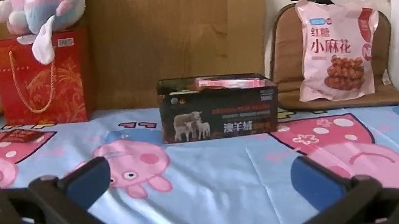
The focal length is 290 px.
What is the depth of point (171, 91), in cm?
49.1
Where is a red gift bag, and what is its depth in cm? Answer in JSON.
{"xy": [43, 78], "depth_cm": 52.7}
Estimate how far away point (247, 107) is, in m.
0.472
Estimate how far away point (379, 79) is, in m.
0.707
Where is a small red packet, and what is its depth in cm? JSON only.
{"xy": [21, 136], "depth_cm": 47.0}
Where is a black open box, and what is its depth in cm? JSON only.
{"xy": [217, 112], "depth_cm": 46.5}
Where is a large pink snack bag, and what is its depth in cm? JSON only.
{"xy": [337, 55], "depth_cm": 59.0}
